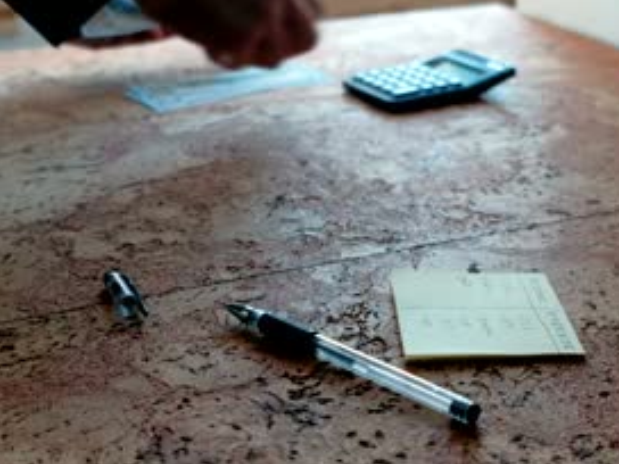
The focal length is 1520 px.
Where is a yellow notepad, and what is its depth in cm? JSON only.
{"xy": [481, 315], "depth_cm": 74.1}
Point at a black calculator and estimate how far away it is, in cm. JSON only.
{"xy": [428, 80], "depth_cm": 105.6}
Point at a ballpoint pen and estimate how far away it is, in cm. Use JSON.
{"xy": [356, 362], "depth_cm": 70.4}
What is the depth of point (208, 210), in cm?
87.0
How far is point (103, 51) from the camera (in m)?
1.233
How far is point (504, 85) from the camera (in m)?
1.079
